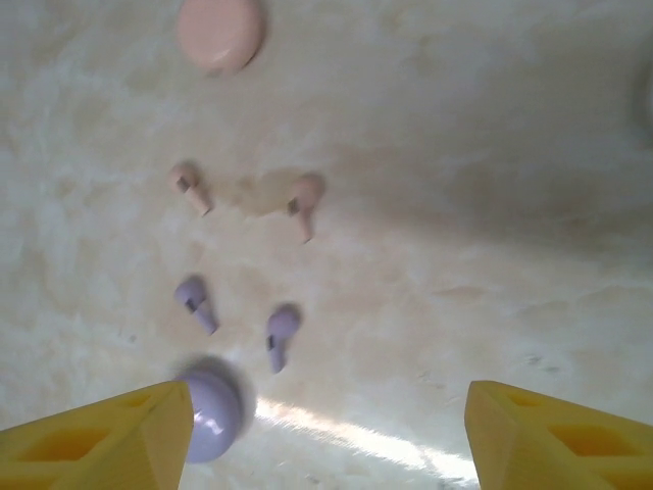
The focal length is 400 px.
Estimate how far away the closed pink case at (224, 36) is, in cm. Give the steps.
True size ≈ 4.8 cm
Edge pixels: (178, 36), (263, 36)
Apparent size = 263 − 178 = 85 px
Distance from the camera = focal length × true size ÷ apparent size = 400 × 4.8 ÷ 85 = 22.6 cm
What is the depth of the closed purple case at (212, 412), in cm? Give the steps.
True size ≈ 4.6 cm
Edge pixels: (207, 370), (218, 457)
Apparent size = √((218 − 207)² + (457 − 370)²) = 88 px
Distance from the camera = focal length × true size ÷ apparent size = 400 × 4.6 ÷ 88 = 20.9 cm
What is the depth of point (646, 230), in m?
0.177
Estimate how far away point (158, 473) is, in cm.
7.7
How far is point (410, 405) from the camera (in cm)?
20.3
